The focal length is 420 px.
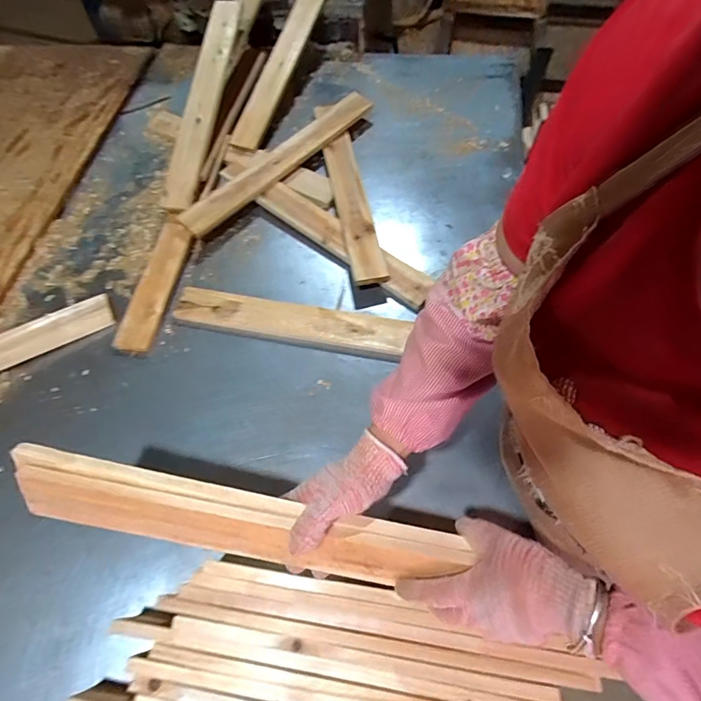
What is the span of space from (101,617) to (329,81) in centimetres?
105.5

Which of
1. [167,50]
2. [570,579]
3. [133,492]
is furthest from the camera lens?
[167,50]

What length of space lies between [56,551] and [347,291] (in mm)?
562

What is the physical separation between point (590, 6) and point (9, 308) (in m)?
2.494

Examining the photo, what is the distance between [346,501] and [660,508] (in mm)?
254

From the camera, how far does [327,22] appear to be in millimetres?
901

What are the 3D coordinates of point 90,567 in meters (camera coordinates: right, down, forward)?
(-0.342, 0.286, 0.550)

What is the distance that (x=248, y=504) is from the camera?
0.418 metres

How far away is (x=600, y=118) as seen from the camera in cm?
23.3

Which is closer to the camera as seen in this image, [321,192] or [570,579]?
[570,579]

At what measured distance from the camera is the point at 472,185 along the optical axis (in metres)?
0.812

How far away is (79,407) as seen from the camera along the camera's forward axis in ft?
2.145

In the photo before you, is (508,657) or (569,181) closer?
(569,181)

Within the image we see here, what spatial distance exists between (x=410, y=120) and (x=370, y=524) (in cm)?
81.6

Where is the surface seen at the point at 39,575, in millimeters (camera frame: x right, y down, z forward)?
(-408, 296, 549)

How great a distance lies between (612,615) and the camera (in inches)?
13.09

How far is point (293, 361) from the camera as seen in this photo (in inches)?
26.70

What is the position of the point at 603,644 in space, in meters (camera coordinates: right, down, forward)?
(0.202, 0.235, 0.334)

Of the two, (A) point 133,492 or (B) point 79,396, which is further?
(B) point 79,396

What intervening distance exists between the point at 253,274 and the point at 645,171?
0.638 m

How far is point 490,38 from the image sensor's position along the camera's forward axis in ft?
5.700

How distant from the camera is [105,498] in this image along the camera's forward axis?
1.333 feet

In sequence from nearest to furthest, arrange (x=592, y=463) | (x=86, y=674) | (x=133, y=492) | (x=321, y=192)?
1. (x=592, y=463)
2. (x=133, y=492)
3. (x=86, y=674)
4. (x=321, y=192)
